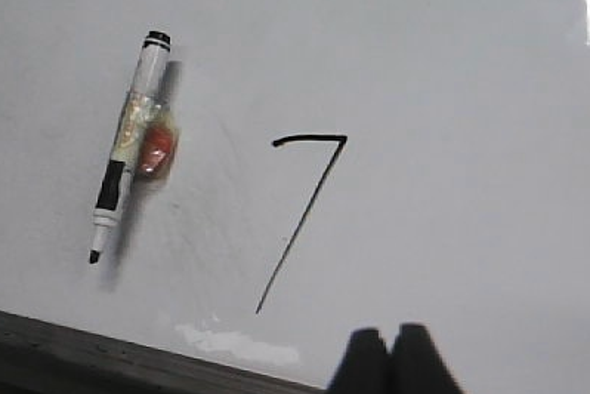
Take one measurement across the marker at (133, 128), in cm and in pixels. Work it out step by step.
Real size ~ 13.6 cm
Edges: (91, 262), (163, 34)
Apparent size = sqrt((163 - 91)**2 + (262 - 34)**2) = 239 px
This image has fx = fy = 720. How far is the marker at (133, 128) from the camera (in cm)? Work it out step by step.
Distance from the camera = focal length * real size / apparent size = 720 * 13.6 / 239 = 41.0 cm
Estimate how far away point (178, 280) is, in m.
0.40
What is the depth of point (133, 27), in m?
0.47
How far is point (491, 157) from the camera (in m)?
0.35
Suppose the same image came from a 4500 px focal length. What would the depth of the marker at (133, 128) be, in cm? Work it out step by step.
Distance from the camera = focal length * real size / apparent size = 4500 * 13.6 / 239 = 256.1 cm
